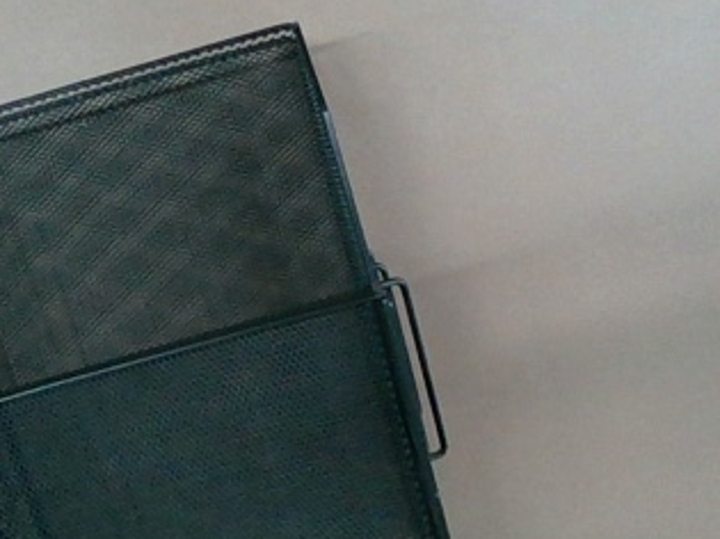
the spot at (622, 211) depth estimate:
56.0cm
dist the spot at (232, 115) to the spot at (561, 85):
19.7cm
depth to the spot at (680, 425):
58.3cm
